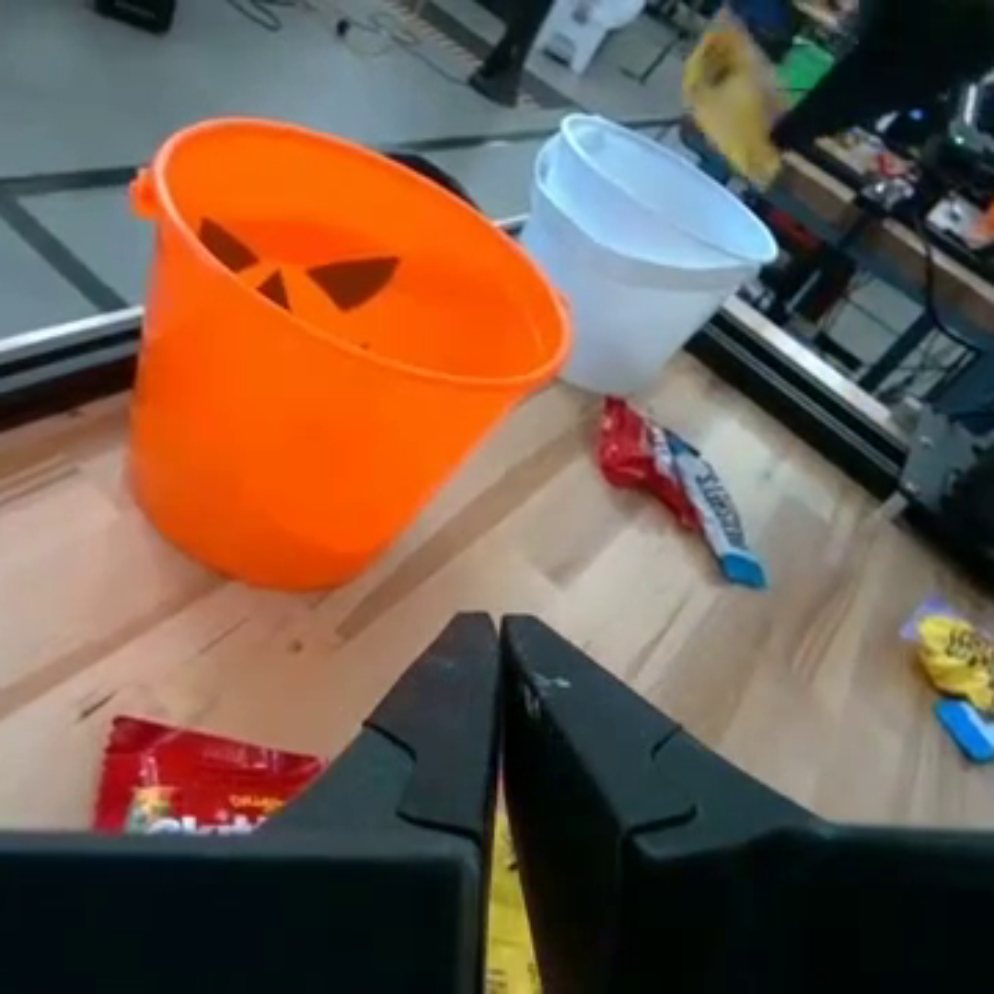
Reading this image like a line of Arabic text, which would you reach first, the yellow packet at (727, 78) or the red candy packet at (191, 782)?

the yellow packet

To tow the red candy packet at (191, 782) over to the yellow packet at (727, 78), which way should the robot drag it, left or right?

right

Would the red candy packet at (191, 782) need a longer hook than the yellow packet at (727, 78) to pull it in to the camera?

no

